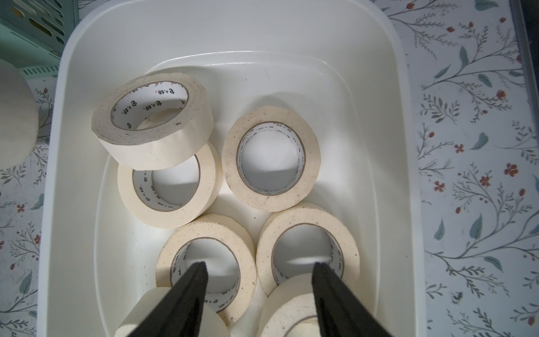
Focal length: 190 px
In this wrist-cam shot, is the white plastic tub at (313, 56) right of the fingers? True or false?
True.

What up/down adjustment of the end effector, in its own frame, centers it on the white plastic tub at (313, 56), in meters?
It's 0.097 meters up in the gripper's frame.

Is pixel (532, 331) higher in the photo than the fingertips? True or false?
False.

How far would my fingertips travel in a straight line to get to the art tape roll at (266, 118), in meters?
Approximately 0.170 meters.

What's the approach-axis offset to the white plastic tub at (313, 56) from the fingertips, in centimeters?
24.1 centimeters along the approach axis.

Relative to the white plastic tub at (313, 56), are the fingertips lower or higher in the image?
The fingertips are lower in the image.

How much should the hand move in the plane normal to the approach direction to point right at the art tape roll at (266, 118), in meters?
You'd move 0.003 meters right and 0.033 meters up.

